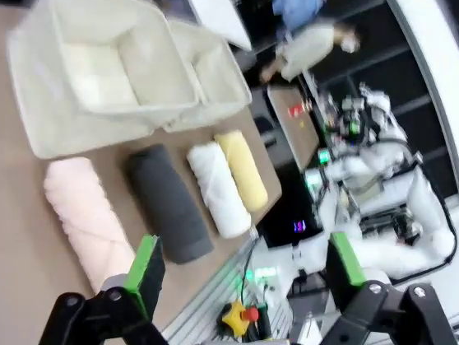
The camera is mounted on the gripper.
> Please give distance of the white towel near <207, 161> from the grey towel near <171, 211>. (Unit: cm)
18.2 centimeters
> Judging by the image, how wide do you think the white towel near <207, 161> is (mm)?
76 millimeters
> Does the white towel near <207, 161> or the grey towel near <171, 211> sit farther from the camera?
the white towel
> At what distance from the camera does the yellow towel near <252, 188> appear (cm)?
80.8 centimeters
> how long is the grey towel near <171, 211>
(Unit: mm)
197 millimeters
